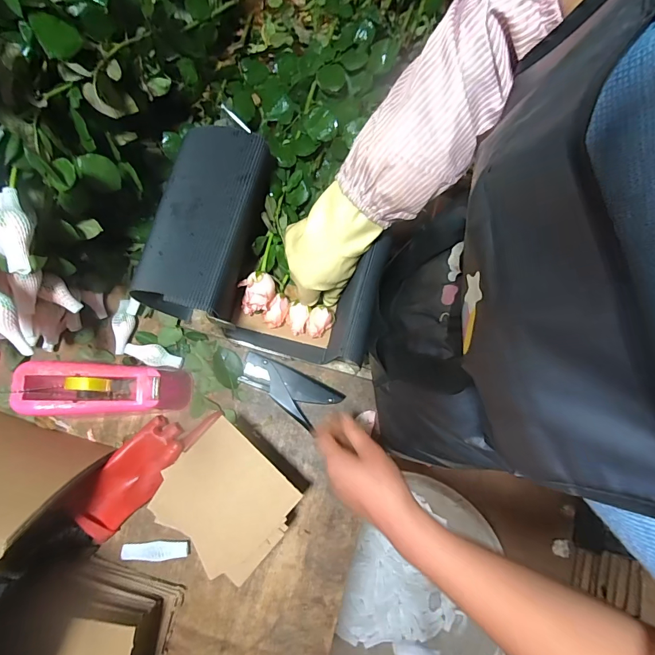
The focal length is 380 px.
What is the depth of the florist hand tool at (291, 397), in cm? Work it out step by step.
Edge pixels: (247, 352), (341, 402)
True size across the view ≈ 15.8 cm
Apparent size = √((341 − 247)² + (402 − 352)²) = 106 px
Distance from the camera = focal length × true size ÷ apparent size = 380 × 15.8 ÷ 106 = 56.6 cm
